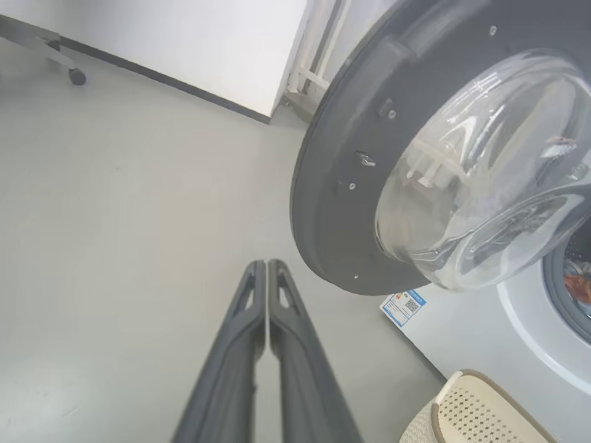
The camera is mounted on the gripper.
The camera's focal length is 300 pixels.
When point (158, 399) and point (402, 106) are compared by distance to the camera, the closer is point (402, 106).
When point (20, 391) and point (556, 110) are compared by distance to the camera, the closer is point (556, 110).
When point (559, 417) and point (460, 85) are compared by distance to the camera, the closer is point (460, 85).
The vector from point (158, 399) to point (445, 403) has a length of 540 mm.
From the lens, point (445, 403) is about 611 mm away.
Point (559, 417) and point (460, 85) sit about 634 mm from each other.
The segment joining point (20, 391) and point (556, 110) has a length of 739 mm.
